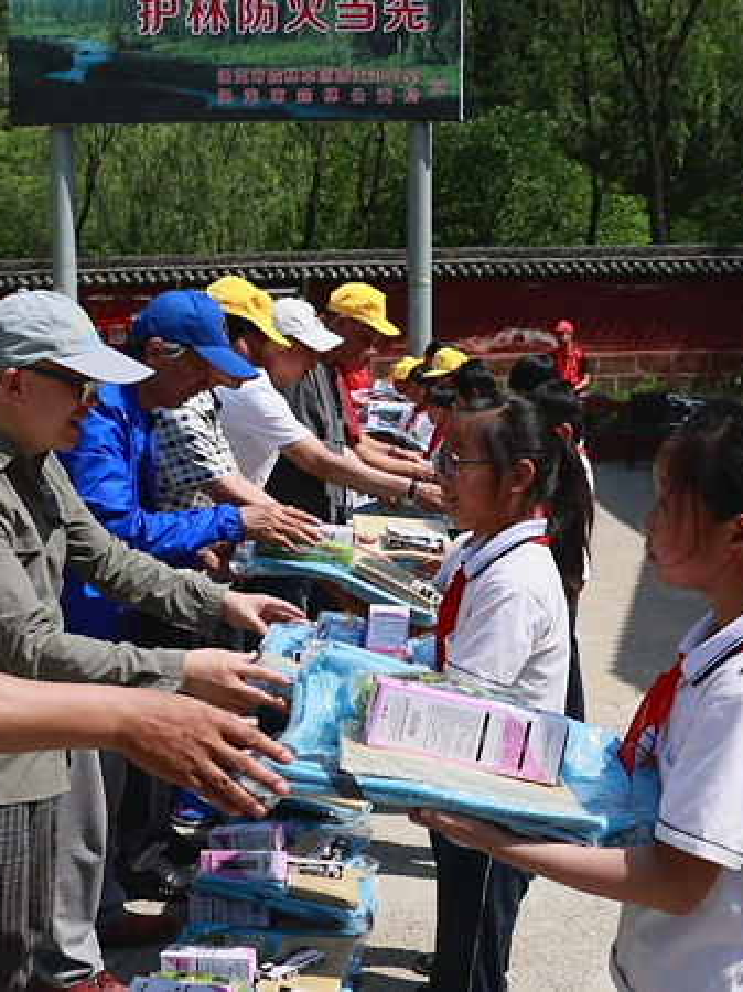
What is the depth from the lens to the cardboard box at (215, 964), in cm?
283.2
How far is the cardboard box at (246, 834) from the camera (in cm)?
350.2
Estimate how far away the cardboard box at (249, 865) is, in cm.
339.8
